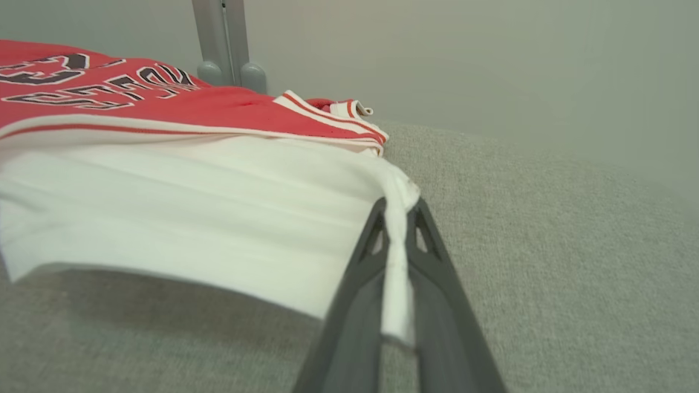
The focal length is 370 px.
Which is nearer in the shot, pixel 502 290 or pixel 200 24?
pixel 502 290

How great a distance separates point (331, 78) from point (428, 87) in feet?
0.517

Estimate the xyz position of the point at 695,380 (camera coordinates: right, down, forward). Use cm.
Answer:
(15.0, 8.1, 14.5)

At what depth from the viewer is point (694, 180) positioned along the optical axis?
606 millimetres

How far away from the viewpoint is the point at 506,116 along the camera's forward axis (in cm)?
58.6

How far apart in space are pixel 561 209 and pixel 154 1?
1.970 ft

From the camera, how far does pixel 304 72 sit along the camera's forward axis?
59.3 centimetres

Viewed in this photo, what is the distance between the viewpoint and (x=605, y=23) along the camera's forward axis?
461 millimetres

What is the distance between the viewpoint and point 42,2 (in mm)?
554

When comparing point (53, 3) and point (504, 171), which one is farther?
point (53, 3)

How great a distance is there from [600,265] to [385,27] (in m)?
0.449

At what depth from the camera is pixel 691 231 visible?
216mm

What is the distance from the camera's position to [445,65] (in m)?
0.545

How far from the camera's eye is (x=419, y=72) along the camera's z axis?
56.1 centimetres

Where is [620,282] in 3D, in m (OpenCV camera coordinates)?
(0.140, 0.045, 0.178)

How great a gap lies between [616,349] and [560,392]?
3.9 cm

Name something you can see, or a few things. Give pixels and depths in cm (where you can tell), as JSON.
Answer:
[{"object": "white sleeve", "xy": [209, 208]}, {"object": "grey metal post", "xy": [216, 1], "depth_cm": 53.1}]

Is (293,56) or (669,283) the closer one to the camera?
(669,283)
